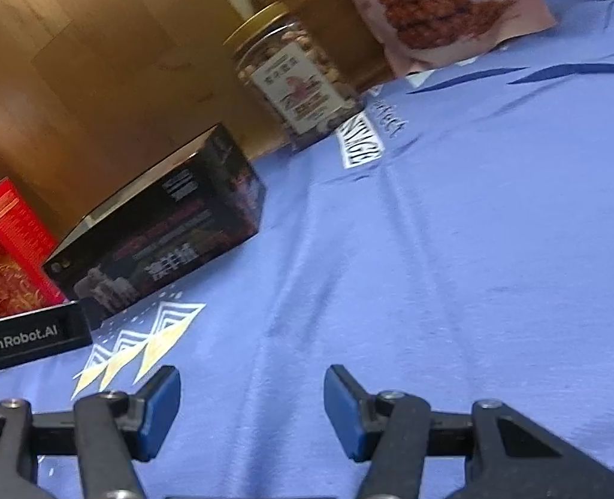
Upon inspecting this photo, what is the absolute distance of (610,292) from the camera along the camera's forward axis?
14.4 cm

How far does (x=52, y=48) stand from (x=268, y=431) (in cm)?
55.2

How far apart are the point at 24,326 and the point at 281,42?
0.389 m

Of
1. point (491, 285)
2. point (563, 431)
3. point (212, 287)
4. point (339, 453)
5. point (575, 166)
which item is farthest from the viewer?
point (212, 287)

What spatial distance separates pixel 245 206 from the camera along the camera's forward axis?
0.357 meters

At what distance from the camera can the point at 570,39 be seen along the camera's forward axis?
0.990 ft

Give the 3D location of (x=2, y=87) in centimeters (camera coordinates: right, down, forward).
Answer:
(-42.0, -23.8, 49.2)

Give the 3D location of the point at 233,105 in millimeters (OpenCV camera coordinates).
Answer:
(-91, -187, 552)

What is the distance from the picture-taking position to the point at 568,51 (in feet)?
0.953

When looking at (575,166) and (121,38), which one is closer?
(575,166)

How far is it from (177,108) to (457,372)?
19.84 inches

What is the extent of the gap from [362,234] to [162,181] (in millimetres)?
162

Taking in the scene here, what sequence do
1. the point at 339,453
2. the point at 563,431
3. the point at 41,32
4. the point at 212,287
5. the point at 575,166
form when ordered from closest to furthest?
the point at 563,431 → the point at 339,453 → the point at 575,166 → the point at 212,287 → the point at 41,32

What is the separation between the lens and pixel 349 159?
0.351 metres

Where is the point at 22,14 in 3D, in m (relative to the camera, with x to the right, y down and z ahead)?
(-0.363, -0.321, 0.441)

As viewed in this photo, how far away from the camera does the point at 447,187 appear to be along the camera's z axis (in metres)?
0.253

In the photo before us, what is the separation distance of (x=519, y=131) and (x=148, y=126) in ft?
1.527

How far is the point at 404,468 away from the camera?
0.216 ft

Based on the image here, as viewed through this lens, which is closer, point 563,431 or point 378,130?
point 563,431

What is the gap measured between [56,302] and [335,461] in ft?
1.717

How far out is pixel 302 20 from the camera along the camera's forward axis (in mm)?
492

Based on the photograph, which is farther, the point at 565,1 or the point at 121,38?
the point at 121,38

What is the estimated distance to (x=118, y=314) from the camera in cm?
38.2
